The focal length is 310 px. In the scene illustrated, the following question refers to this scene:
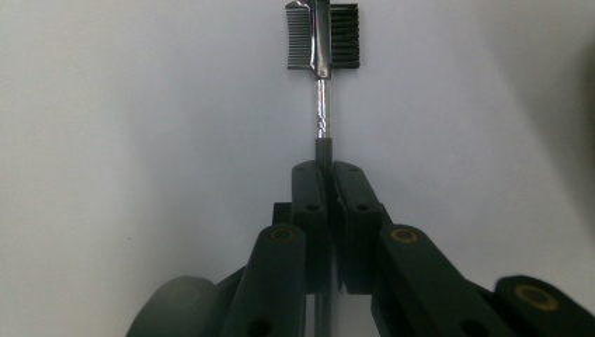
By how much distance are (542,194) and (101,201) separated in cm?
16.0

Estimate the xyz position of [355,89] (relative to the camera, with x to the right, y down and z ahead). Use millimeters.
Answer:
(21, -28, 108)

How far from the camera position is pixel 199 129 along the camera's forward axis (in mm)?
113

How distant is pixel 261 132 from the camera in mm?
111

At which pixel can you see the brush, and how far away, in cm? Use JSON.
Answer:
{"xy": [322, 42], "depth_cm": 9.2}

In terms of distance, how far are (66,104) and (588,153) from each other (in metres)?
0.189

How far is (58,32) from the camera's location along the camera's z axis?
0.385ft

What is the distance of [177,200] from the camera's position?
11.4 cm

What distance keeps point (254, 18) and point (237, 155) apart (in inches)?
1.97

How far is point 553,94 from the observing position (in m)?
0.103

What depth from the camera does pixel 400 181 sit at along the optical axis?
107 millimetres

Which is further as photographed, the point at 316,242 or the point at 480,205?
the point at 480,205

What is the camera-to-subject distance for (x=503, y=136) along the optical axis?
0.104 meters

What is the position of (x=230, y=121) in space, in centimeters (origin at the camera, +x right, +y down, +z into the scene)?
(-2.4, -1.7, 11.2)

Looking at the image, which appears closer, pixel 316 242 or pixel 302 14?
pixel 316 242

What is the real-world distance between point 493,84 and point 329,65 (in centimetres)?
5.9

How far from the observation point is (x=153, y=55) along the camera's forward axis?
0.114 meters

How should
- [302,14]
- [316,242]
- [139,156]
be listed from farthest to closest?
1. [139,156]
2. [302,14]
3. [316,242]
